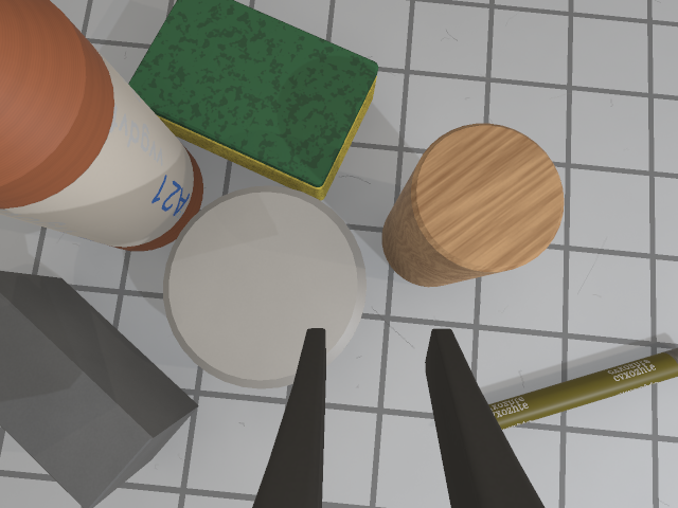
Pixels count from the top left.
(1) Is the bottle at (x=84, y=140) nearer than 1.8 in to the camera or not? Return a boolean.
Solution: false
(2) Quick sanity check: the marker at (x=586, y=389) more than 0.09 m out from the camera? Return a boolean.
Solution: true
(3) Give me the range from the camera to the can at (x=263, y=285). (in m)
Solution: 0.165 m
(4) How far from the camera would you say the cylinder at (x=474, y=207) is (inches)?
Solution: 4.9 in
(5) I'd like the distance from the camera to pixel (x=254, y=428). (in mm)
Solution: 191 mm
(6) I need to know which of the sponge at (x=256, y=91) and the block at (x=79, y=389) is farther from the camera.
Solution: the sponge
